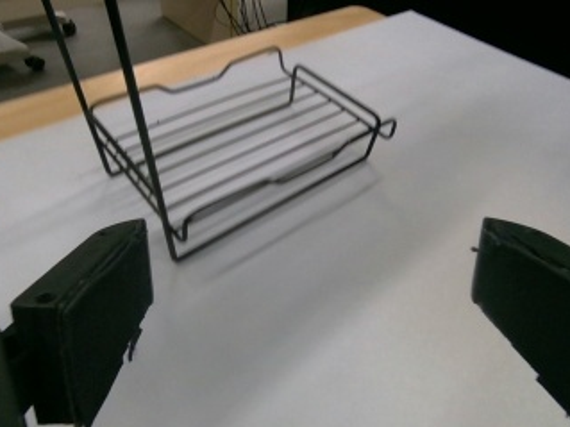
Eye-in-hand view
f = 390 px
I'm trying to tell which is farther from the camera, the point at [338, 338] or the point at [125, 234].

the point at [338, 338]

At what distance from the camera does the point at [554, 334] appear? [cm] No need to be exact.

7 cm

Which is closer to the camera if you compare the point at [456, 49] and the point at [217, 361]?

the point at [217, 361]

Distance between the point at [217, 361] and the point at [125, 234] please
[cm] No need to be exact.

16 cm

Let me know the depth of the point at [6, 118]. [cm] No need to be exact.

38 cm

Range to the point at [209, 410]? [cm] No need to be exact.

20 cm

